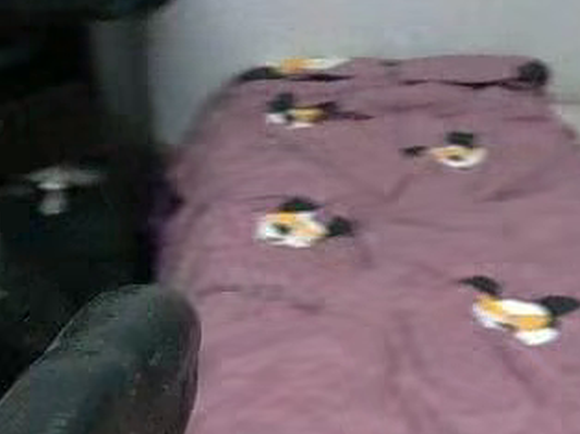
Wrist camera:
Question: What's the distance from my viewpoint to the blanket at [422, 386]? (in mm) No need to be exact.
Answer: About 657 millimeters from the camera.

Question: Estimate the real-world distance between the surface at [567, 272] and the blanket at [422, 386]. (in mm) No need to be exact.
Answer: Roughly 281 millimeters.

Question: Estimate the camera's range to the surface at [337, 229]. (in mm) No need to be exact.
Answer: Its depth is about 952 millimeters.

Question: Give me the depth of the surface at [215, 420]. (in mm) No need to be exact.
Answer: Maybe 643 millimeters.

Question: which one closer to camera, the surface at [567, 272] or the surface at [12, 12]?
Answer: I'd say the surface at [567, 272].

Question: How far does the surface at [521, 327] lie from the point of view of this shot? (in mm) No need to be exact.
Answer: The surface at [521, 327] sits about 738 millimeters away.

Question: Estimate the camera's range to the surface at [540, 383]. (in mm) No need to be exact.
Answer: Roughly 651 millimeters from the viewpoint.

